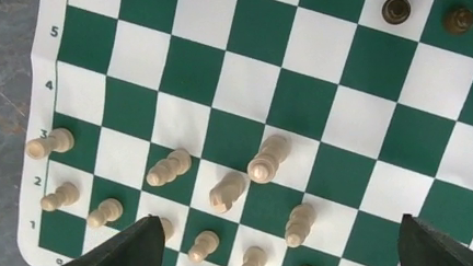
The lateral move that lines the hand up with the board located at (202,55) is 5 cm left.
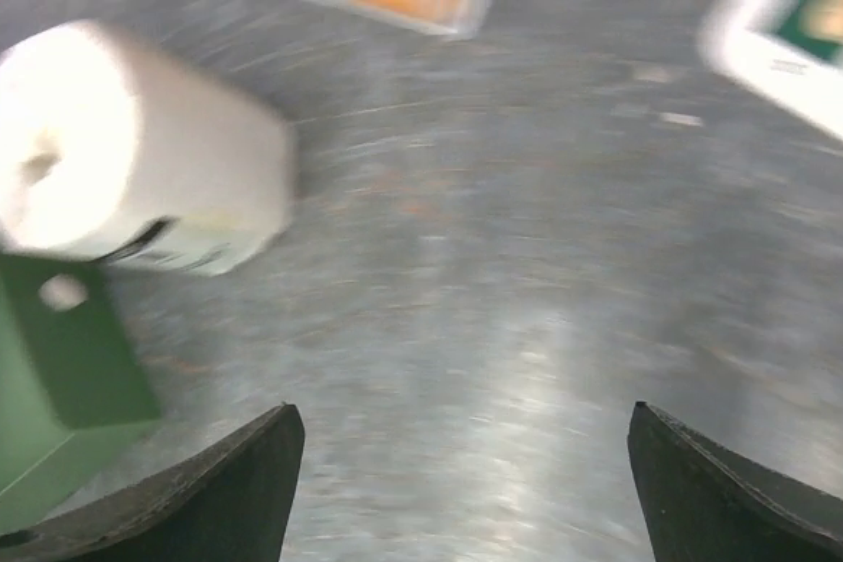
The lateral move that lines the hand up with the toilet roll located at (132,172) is 14 cm left.
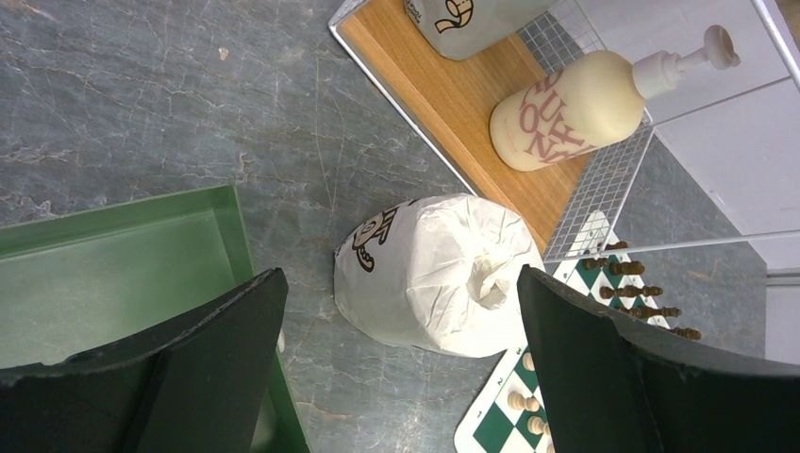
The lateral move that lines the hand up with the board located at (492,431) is 8 cm right.
